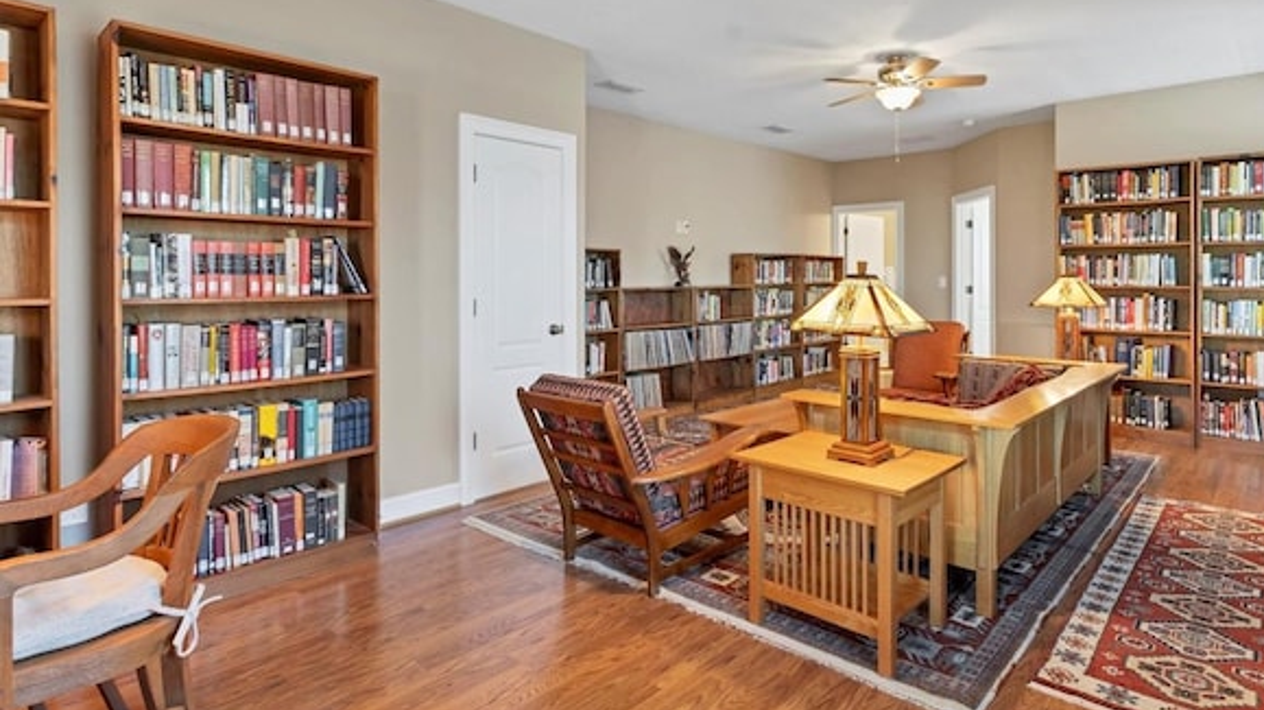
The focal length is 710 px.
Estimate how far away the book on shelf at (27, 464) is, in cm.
243.9
